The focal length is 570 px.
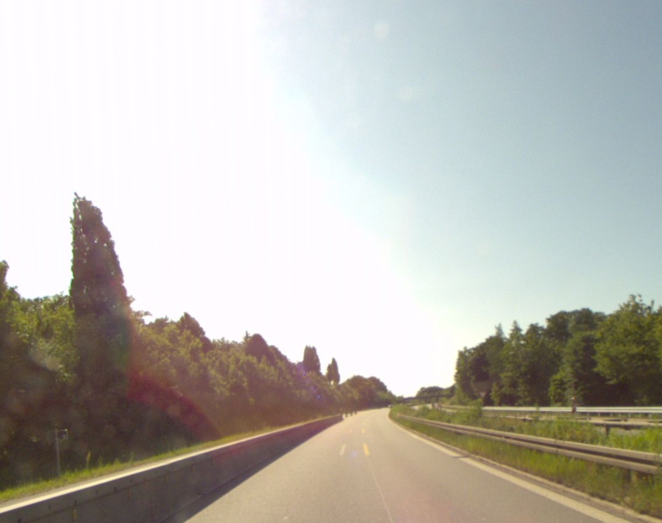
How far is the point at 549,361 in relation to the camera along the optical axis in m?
67.5

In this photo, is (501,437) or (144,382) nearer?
(501,437)

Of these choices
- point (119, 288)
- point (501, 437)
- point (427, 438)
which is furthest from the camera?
point (119, 288)

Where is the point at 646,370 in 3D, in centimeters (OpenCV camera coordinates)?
(2364, 816, 4197)

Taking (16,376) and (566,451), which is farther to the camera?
(16,376)

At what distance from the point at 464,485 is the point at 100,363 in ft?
73.7

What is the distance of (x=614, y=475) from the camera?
28.6ft

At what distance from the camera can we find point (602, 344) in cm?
4161

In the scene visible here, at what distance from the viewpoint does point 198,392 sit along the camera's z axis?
39622 mm

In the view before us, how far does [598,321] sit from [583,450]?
1482 inches

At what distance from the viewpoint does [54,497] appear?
11.0 m

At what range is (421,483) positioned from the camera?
11475 millimetres

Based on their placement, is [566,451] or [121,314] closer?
[566,451]

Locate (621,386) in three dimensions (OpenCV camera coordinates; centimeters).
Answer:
(2431, 1040, 4648)

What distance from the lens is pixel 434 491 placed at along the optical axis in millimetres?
10289

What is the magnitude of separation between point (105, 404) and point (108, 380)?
2267mm

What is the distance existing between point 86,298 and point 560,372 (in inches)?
1774

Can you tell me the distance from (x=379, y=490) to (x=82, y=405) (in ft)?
57.5

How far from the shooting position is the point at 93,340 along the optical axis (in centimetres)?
2833

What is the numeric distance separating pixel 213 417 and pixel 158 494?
133 feet

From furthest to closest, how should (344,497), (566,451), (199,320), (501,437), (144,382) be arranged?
(199,320) → (144,382) → (501,437) → (566,451) → (344,497)

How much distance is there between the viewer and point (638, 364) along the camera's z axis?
147 ft

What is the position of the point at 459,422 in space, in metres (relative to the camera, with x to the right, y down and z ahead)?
(5.65, 6.96, 24.00)
